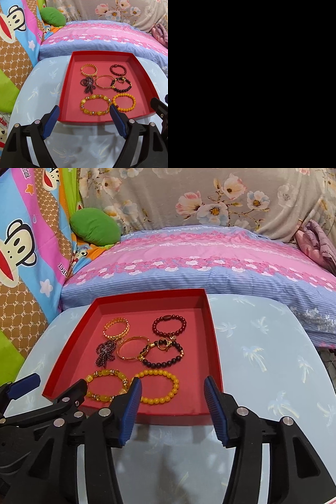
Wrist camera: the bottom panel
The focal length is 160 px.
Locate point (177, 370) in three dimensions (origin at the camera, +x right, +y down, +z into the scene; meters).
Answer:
(0.013, 0.050, 0.233)

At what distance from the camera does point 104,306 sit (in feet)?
1.129

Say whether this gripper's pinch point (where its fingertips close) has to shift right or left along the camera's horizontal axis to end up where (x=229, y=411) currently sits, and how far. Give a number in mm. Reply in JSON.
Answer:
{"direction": "right", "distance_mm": 28}

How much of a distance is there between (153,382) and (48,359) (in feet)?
0.838

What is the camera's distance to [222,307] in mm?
327

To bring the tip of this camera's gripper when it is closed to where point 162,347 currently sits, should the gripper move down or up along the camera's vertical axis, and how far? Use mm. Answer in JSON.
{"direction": "up", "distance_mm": 22}

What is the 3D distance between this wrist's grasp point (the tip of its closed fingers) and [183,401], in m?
0.082

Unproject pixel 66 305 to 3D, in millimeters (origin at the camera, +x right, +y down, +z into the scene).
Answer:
(-355, -112, 473)

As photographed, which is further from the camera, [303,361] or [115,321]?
[115,321]

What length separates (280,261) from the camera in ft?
1.598

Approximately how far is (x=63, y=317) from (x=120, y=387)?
0.322 metres

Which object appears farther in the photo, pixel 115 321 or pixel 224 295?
pixel 224 295

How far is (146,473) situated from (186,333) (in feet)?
0.757

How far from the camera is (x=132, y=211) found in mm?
841

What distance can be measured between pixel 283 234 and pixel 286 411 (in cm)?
116.5

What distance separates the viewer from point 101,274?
47.5 centimetres

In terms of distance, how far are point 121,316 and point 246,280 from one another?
32.9 cm

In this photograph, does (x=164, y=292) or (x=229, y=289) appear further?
(x=229, y=289)

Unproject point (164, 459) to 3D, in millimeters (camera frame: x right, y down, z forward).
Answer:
(-5, 142, 145)

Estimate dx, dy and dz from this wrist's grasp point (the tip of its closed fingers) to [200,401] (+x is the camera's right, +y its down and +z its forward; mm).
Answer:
(37, 43, 64)

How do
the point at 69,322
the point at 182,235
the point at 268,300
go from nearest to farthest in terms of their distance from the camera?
the point at 268,300, the point at 69,322, the point at 182,235

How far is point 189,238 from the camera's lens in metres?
0.712

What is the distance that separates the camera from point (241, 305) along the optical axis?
32.7cm

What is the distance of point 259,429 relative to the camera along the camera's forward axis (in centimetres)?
5.6

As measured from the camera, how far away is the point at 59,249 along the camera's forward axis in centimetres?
45.2

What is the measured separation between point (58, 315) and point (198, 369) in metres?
0.445

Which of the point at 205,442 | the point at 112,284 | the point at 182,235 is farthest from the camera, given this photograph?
the point at 182,235
